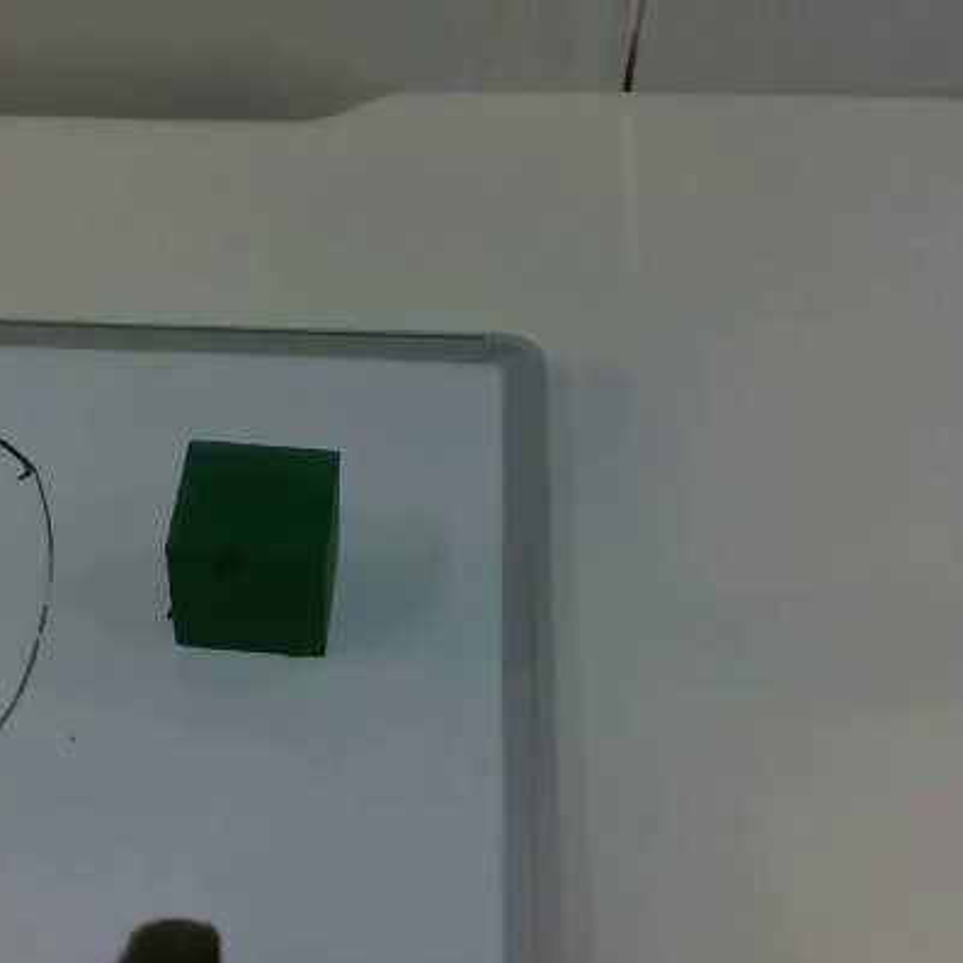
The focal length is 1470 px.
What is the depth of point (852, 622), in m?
0.492
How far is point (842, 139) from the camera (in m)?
0.683
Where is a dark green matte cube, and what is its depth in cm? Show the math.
Location: (253, 527)
Opposite edges: (243, 648), (259, 447)
Apparent size = √((259 - 243)² + (648 - 447)²) = 202 px
Real size ≈ 6.5 cm
Depth = focal length · real size / apparent size = 1470 · 6.5 / 202 = 47.3 cm
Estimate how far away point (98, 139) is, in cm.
70.6
